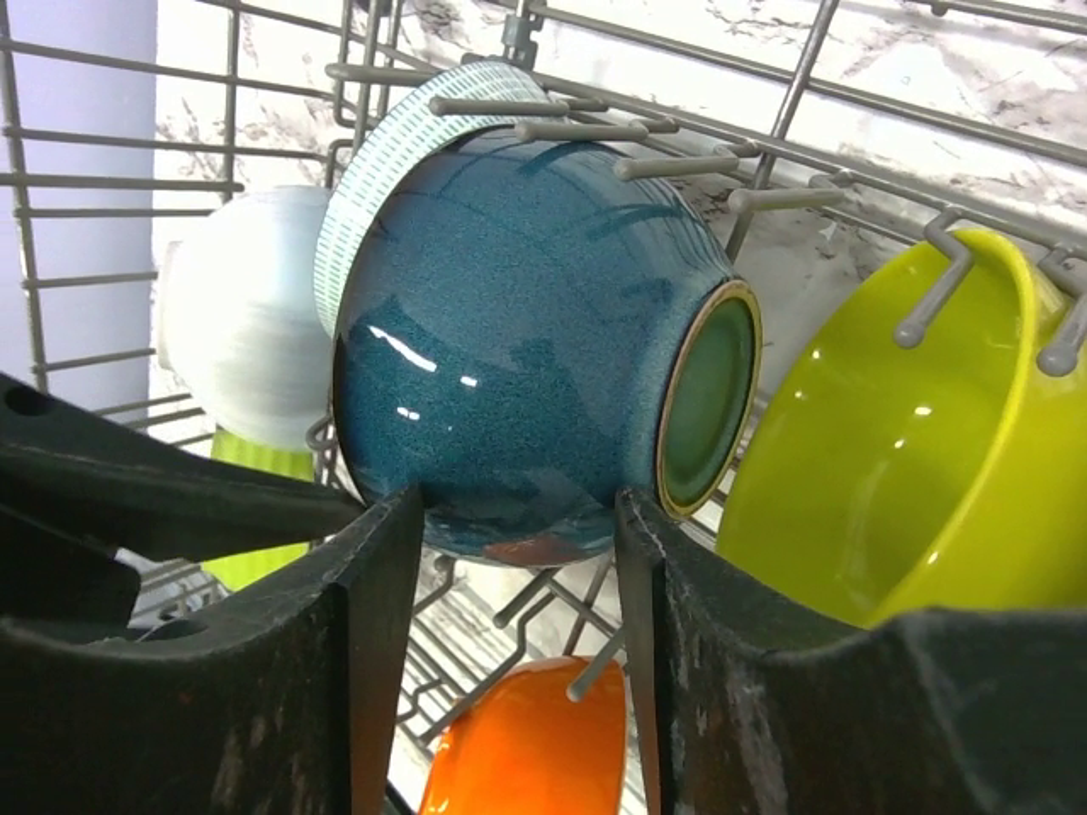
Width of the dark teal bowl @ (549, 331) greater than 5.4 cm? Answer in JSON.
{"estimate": true}
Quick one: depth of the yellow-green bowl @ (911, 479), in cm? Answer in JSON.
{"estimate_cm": 19.5}
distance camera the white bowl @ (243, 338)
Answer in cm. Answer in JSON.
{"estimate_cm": 24.6}
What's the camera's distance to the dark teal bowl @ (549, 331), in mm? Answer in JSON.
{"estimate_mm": 135}
